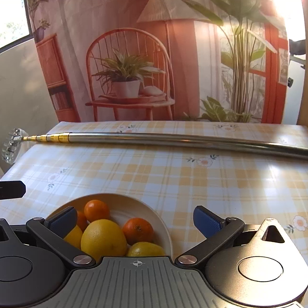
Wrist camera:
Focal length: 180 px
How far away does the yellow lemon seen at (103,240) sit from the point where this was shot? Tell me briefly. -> Along the camera's viewing axis, the yellow lemon seen at (103,240) is 16.6 cm out.
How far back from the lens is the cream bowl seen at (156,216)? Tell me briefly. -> From the viewpoint of this photo, the cream bowl seen at (156,216) is 22.1 cm away.
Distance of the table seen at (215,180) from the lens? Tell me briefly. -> The camera sees the table seen at (215,180) at a depth of 30.1 cm.
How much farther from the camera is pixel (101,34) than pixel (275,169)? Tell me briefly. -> With pixel (275,169) set to zero depth, pixel (101,34) sits at 34.2 cm.
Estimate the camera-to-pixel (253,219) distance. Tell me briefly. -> The camera is separated from pixel (253,219) by 22.3 cm.
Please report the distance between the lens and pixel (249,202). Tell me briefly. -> Looking through the camera, pixel (249,202) is about 25.0 cm away.
